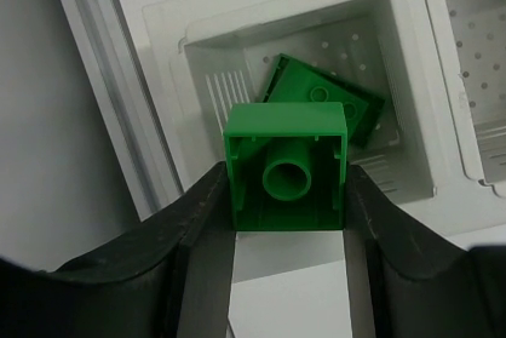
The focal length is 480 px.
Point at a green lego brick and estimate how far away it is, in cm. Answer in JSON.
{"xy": [287, 147], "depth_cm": 13.4}
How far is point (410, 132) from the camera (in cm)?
19.3
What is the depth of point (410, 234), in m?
0.089
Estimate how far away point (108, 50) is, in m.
0.329
